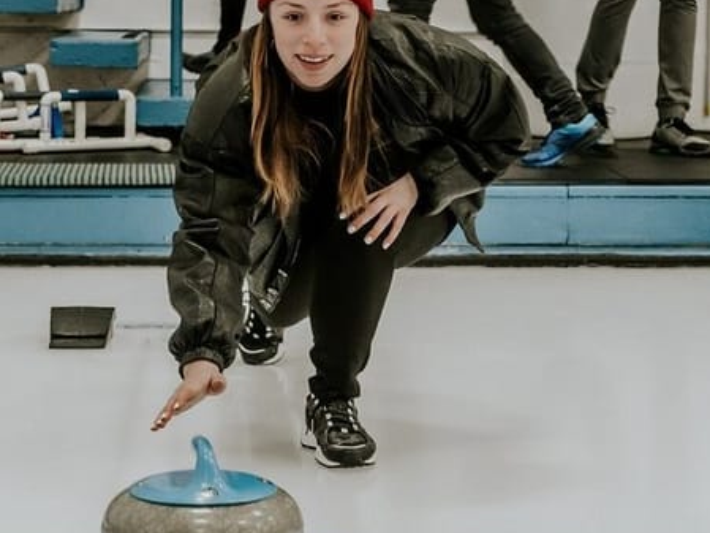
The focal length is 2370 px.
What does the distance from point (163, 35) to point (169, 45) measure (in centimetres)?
22

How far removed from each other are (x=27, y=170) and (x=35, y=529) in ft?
11.5

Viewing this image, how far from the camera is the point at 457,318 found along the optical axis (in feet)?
19.3

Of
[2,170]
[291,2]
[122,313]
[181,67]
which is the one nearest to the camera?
[291,2]

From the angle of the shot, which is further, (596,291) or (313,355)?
(596,291)

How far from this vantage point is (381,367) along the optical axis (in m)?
5.14

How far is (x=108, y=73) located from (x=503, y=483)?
17.6 feet

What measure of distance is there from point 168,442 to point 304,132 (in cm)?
75

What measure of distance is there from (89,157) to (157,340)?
7.65ft

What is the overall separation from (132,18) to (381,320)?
366 cm

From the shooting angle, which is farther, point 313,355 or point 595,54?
point 595,54

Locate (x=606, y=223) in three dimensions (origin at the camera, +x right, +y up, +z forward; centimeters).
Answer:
(74, 13, 699)

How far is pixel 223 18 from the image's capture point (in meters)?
8.37

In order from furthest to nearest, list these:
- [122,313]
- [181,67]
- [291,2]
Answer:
[181,67] → [122,313] → [291,2]

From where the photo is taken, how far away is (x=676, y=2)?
25.6 ft

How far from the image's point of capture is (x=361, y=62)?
3.79m

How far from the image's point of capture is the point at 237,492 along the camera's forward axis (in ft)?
10.3

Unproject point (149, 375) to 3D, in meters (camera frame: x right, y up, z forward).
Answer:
(-0.43, -0.23, 5.01)

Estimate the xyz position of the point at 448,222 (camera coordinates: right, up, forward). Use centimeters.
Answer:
(17, 8, 430)

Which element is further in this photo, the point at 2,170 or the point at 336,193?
the point at 2,170

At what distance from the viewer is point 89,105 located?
356 inches

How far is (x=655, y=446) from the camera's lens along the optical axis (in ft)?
14.1

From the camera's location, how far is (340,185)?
3.87m
